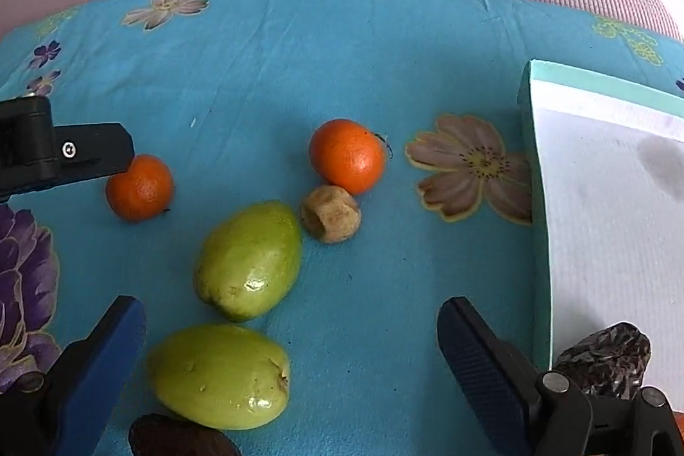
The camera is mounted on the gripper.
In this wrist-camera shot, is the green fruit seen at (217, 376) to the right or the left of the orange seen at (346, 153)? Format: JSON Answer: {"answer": "left"}
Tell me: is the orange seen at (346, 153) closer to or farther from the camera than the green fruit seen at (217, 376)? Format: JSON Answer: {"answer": "farther"}
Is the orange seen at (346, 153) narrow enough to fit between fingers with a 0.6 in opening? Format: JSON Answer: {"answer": false}
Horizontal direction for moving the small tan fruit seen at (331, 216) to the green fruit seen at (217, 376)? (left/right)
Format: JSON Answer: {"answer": "left"}
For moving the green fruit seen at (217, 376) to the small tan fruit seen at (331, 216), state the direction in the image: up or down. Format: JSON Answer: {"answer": "up"}
